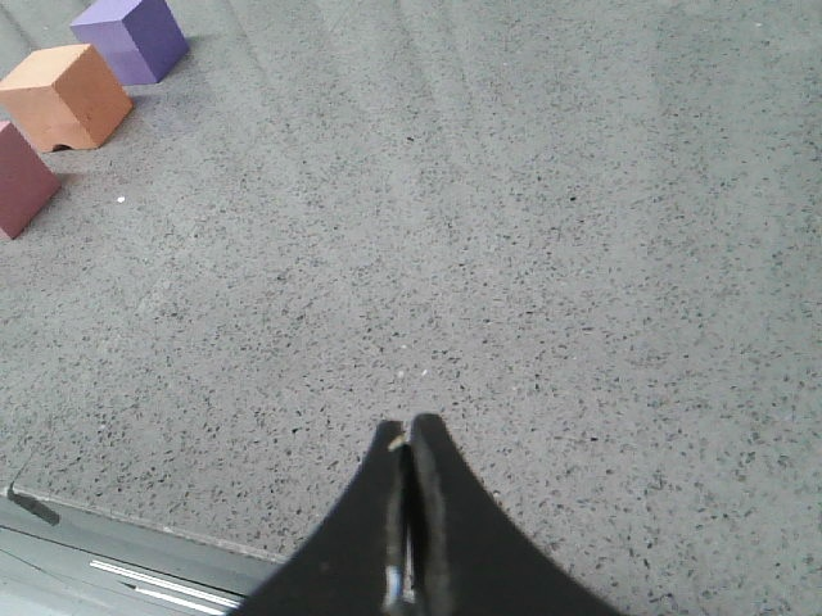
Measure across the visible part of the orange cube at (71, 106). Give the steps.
Real size ≈ 9.1 cm
Edge pixels: (30, 54), (102, 144)
Size in pixels = √((102 - 30)² + (144 - 54)²) = 115 px
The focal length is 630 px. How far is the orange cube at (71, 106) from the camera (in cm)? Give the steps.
Depth = focal length · real size / size in pixels = 630 · 9.1 / 115 = 49.9 cm
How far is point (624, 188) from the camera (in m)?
0.343
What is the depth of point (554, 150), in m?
0.378
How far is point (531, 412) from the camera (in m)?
0.268
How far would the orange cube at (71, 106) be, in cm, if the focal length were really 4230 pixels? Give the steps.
Depth = focal length · real size / size in pixels = 4230 · 9.1 / 115 = 334.7 cm
